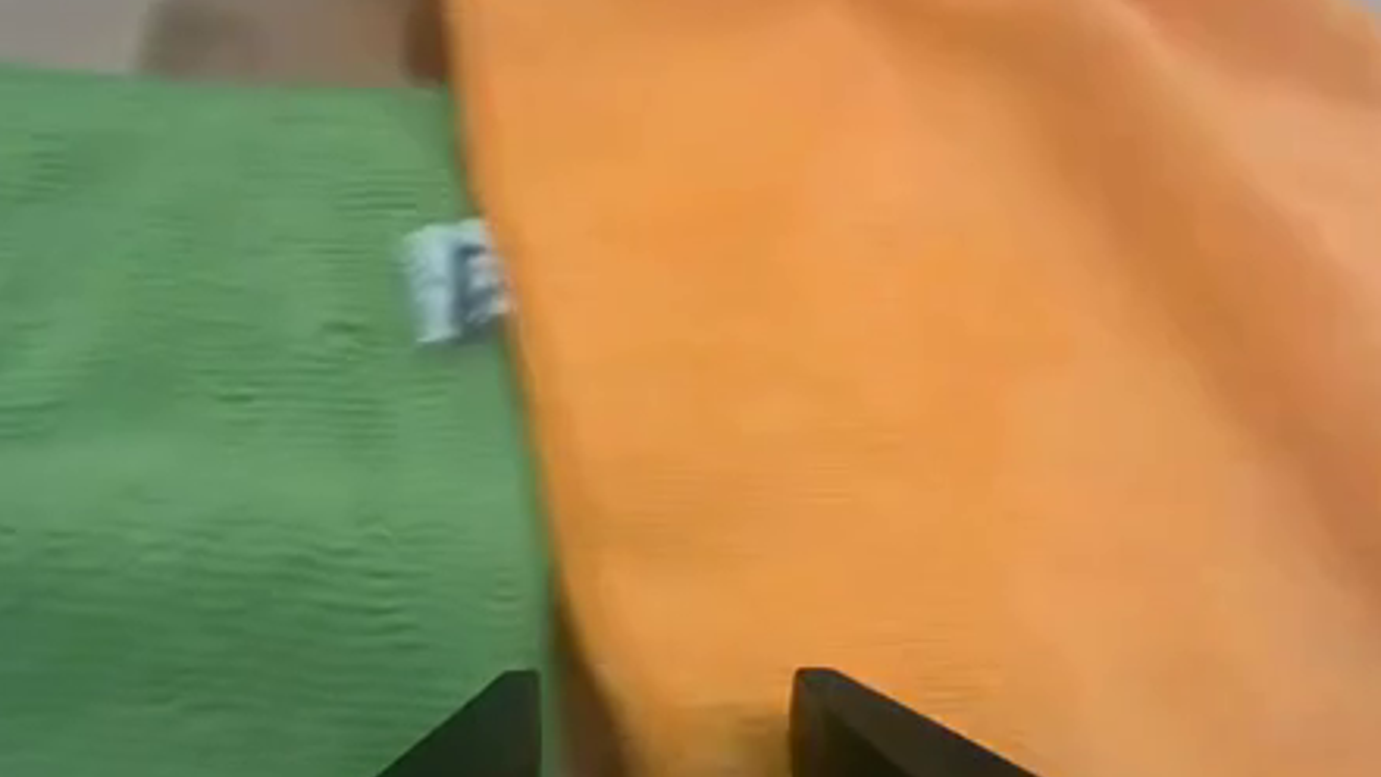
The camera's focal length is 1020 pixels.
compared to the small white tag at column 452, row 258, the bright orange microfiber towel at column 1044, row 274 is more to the right in this shot.
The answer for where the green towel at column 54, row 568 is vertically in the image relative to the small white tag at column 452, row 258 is down.
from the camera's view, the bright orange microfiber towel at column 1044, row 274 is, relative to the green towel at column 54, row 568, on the right.
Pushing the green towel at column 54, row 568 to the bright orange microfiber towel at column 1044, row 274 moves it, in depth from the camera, farther
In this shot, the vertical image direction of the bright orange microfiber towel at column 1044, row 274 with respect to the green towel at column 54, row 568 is up.
